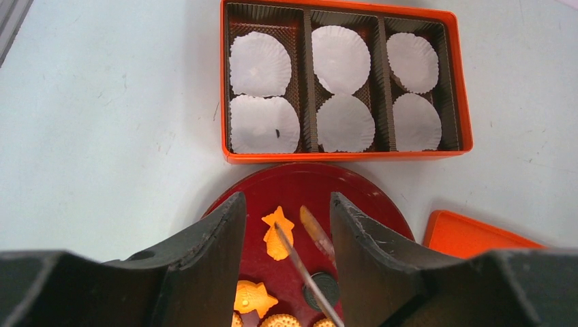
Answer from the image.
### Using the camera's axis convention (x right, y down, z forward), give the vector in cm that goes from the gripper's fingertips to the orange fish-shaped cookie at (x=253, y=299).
[-4.1, 14.0, 19.1]

